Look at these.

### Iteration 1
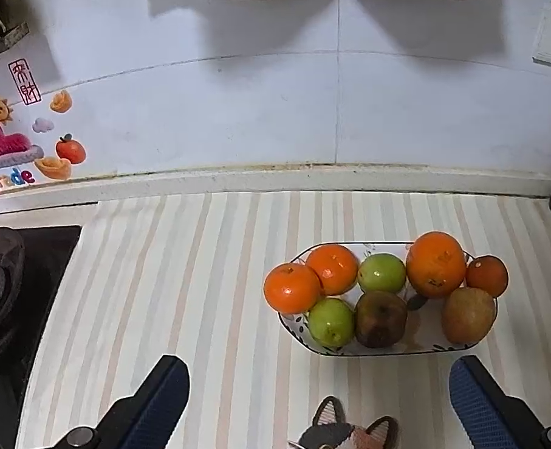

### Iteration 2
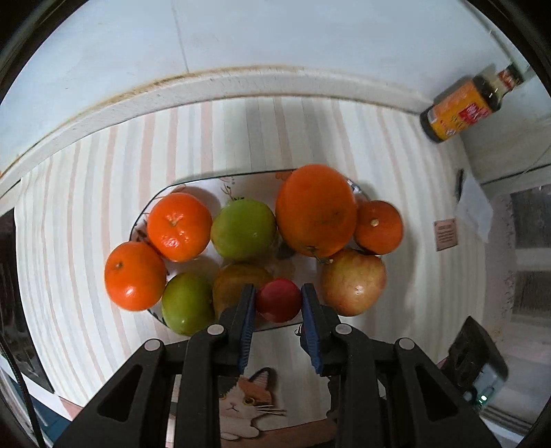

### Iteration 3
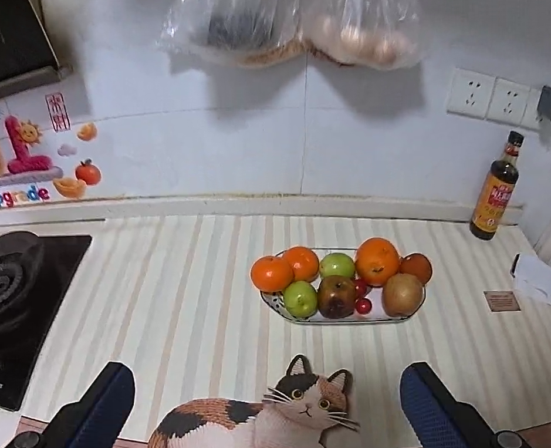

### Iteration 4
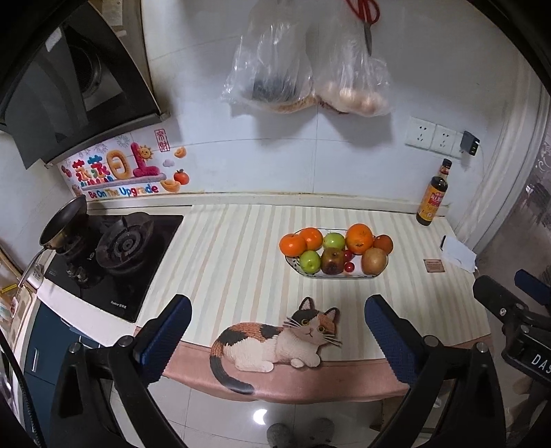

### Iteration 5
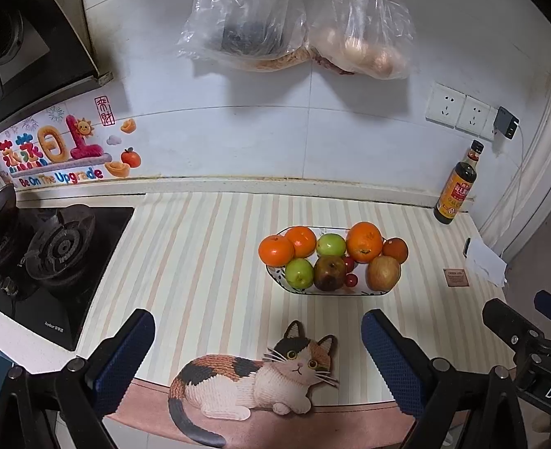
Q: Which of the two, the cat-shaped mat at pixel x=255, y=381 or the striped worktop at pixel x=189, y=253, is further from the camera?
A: striped worktop
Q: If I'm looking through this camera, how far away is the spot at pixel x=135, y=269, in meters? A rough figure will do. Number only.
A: 0.48
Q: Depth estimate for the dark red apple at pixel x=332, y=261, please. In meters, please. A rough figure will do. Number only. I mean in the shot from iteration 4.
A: 0.46
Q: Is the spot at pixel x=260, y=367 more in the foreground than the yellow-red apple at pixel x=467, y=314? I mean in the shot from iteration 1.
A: no
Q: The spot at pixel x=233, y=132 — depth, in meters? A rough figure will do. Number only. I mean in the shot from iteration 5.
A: 0.52
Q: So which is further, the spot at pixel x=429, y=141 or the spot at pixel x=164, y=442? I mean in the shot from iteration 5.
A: spot at pixel x=429, y=141
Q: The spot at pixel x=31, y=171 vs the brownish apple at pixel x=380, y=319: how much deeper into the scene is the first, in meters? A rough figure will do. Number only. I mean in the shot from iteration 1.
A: 0.24
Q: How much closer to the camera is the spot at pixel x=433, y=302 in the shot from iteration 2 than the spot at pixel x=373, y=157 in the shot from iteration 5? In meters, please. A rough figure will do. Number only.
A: 0.29
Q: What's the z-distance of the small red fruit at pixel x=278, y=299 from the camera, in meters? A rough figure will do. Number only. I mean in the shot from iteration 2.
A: 0.11
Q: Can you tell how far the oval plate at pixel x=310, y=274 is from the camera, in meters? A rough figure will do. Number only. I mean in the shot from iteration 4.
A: 0.50
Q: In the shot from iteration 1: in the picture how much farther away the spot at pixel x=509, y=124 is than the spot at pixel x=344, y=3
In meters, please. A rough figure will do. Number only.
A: 0.09
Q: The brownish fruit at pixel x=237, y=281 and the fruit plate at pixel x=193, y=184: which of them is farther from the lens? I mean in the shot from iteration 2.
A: fruit plate
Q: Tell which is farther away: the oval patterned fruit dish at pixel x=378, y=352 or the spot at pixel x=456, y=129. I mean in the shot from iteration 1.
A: spot at pixel x=456, y=129
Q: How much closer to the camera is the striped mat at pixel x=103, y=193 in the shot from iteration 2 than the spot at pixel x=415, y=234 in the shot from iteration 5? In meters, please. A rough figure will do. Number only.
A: 0.36
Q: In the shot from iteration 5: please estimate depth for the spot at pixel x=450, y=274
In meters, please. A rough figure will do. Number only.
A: 0.48
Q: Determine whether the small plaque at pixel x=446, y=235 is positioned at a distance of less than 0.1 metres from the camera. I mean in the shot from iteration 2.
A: no
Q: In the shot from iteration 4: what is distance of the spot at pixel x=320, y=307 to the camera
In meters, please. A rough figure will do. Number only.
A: 0.45
